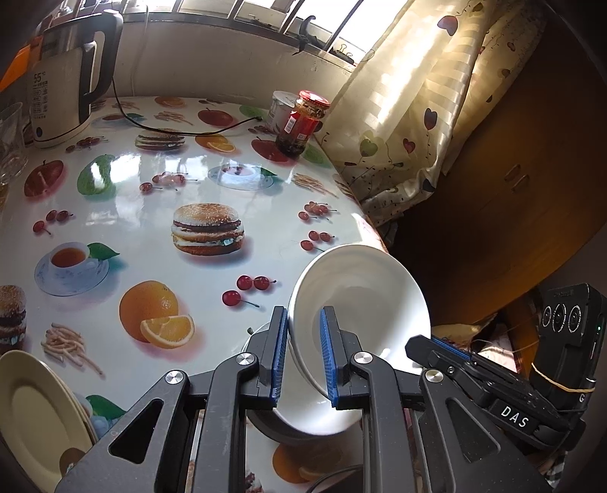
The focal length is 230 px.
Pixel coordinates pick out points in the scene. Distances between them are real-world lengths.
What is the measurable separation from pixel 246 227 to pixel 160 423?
0.900ft

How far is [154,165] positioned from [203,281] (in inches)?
8.19

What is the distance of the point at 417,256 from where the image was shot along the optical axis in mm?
1008

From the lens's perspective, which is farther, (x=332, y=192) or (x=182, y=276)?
(x=332, y=192)

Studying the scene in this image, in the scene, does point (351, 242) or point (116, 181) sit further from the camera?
point (351, 242)

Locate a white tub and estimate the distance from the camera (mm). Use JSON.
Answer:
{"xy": [281, 110], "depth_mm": 435}

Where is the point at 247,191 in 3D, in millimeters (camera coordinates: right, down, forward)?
(-84, -97, 342)

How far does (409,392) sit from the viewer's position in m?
0.063

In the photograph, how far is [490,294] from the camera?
0.742m

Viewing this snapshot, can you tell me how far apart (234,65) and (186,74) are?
0.122 m

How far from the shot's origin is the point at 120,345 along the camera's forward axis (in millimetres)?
157

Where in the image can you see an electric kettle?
(65, 80)

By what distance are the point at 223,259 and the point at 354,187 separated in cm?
48.4

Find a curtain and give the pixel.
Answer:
(410, 114)

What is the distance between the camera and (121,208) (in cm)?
22.5

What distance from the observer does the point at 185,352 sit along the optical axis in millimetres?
189

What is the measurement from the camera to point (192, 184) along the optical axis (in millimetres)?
300

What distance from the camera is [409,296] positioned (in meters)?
0.169

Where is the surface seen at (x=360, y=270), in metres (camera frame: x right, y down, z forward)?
(0.043, 0.011, 0.167)

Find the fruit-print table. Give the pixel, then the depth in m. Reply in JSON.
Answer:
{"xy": [152, 197], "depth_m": 0.256}

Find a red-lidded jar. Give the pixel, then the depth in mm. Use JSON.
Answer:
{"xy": [304, 121], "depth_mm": 395}

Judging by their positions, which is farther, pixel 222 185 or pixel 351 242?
pixel 351 242
